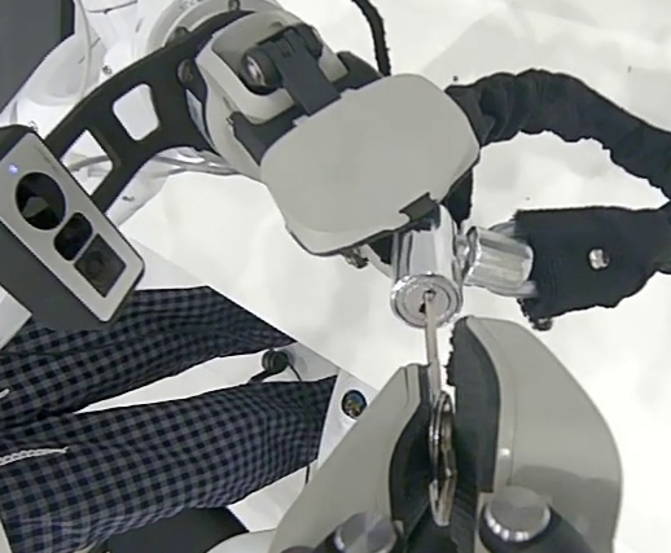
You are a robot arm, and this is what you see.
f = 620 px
> Estimate the distance between the camera and the surface at (619, 18). In centimetres, please.
39.9 cm
> camera to the surface at (595, 158) distance pls
In centimetres, please.
42.7 cm
> From the camera, how far is the surface at (618, 282) in centimetres?
19.5 cm
> Given 20 cm, is the surface at (364, 280) nearer the camera than that? True or false?
False
> In this picture, how far from the camera is the surface at (649, 526) in centimetres?
44.5 cm
> Tell me which of the surface at (495, 551) and the surface at (136, 106) is more distant from the lens.
The surface at (136, 106)
> What is the true 3D distance from the surface at (618, 282) to the surface at (495, 551) in centimetres?
14.3 cm
> Distance, the surface at (364, 280) to the surface at (649, 526) in centimetres?
33.3 cm
